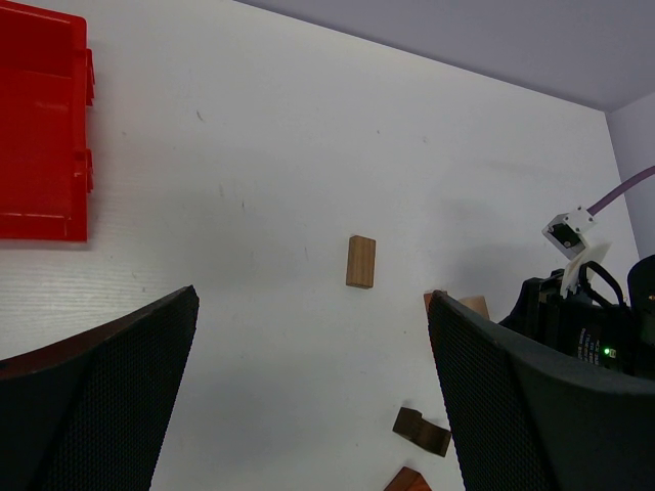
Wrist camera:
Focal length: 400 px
[request] How far is the red plastic tray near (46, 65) from the end of the gripper fingers?
[reply] 15.1 inches
[request] How far left or right should I steer the arm to line up with the dark brown block near (360, 270)?
[reply] Right by 1.7 inches
[request] find the forward offset of the dark brown block near (360, 270) from the fingertips along the gripper's pointing direction
[reply] 8.0 inches
